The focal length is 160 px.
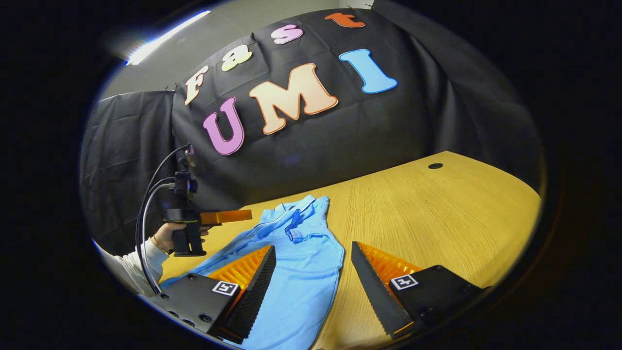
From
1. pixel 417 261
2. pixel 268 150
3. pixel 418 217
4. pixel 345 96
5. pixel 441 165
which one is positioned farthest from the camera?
pixel 268 150

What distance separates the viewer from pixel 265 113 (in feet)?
2.066

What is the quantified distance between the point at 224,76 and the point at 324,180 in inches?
34.95

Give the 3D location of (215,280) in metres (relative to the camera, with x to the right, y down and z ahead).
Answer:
(-0.059, 0.071, 0.062)

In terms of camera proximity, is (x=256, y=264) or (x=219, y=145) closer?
(x=256, y=264)

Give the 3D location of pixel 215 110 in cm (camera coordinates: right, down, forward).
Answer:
(-52.5, -43.0, 65.7)

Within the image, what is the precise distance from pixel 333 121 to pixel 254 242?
567 millimetres

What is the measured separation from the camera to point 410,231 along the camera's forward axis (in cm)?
21.4

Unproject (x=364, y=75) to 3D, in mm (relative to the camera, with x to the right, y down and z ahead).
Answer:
(229, -506, 497)

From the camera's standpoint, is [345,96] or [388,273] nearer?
[388,273]

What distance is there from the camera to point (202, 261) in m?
0.302

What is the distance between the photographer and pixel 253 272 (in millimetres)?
88

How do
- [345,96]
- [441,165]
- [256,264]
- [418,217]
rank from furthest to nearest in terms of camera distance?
[345,96] → [441,165] → [418,217] → [256,264]

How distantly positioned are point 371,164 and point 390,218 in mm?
386

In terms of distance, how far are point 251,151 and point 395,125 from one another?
2.169 feet

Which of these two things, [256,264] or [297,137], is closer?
[256,264]

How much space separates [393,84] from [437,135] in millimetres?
323

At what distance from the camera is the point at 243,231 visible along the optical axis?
45.4cm

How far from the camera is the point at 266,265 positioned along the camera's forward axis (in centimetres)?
10.4

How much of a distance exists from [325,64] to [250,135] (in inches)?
20.64

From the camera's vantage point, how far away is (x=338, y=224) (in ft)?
1.108

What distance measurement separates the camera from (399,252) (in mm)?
182

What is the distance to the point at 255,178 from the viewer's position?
2.460 feet
